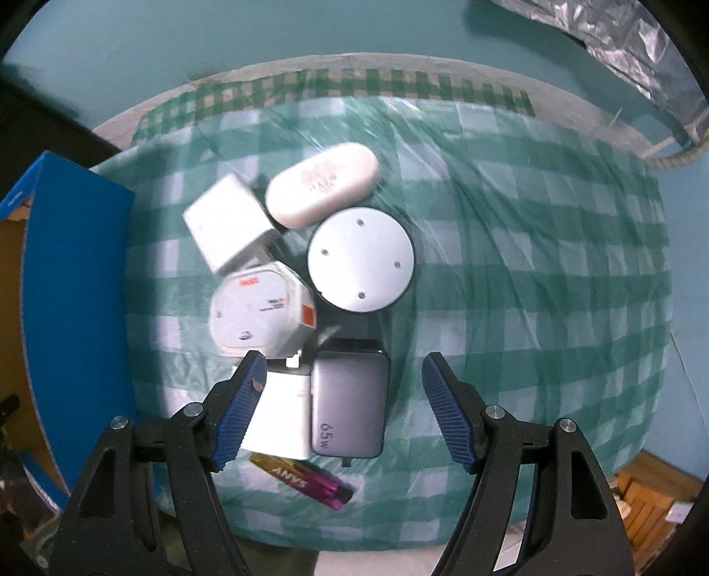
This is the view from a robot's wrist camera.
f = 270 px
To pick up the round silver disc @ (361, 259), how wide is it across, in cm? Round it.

The round silver disc @ (361, 259): about 6 cm.

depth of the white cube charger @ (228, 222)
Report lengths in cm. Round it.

Somewhere near 15 cm.

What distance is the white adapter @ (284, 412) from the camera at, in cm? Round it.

Approximately 14 cm.

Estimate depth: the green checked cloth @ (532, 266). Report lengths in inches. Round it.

About 6 in from the camera.

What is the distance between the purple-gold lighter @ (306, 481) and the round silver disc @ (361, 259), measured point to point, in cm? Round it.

Just about 16 cm.

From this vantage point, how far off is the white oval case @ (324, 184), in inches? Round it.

I'd estimate 6 in.

